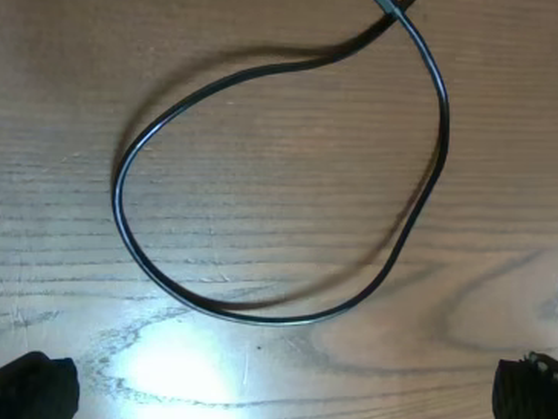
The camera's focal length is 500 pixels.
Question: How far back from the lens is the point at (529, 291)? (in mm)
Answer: Depth: 339 mm.

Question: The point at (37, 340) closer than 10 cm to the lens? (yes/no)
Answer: No.

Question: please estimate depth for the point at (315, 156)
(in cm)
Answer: 26.4 cm or so.

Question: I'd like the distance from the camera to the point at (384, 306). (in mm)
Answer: I'd say 302 mm.

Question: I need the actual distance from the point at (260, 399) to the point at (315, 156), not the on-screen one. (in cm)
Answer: The distance is about 14.4 cm.

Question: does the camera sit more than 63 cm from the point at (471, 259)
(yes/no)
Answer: No.

